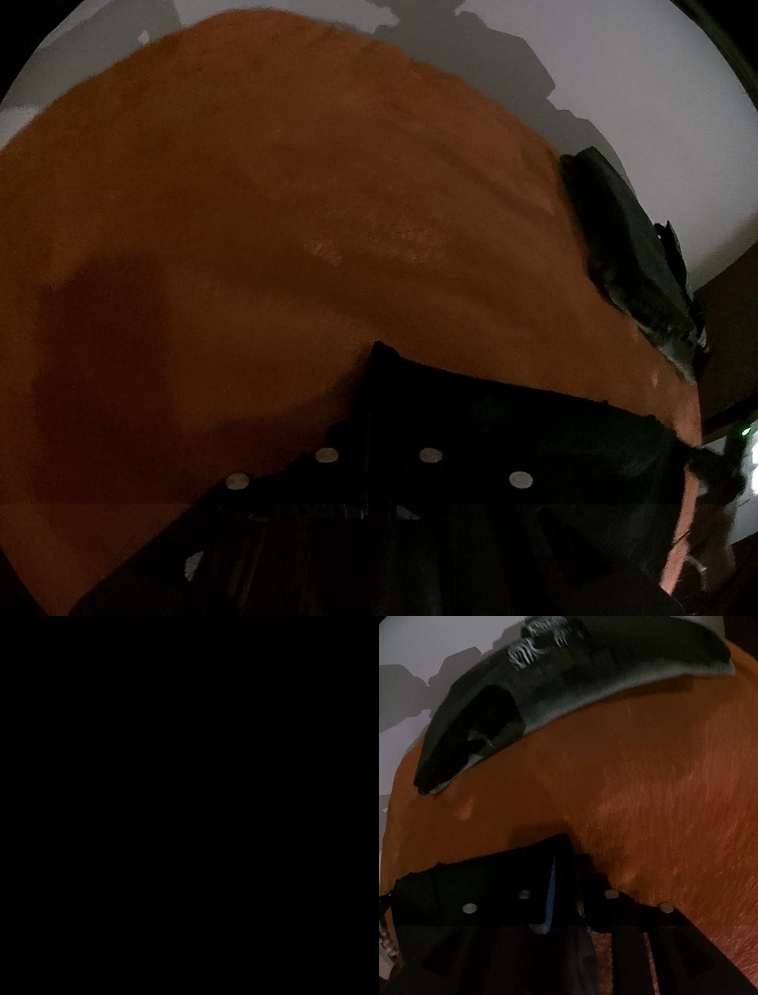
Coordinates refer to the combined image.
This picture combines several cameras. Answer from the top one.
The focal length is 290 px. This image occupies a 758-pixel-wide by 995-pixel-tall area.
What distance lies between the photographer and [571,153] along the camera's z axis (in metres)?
0.560

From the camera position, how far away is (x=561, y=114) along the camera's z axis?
494 millimetres

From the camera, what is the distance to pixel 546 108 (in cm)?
50.0
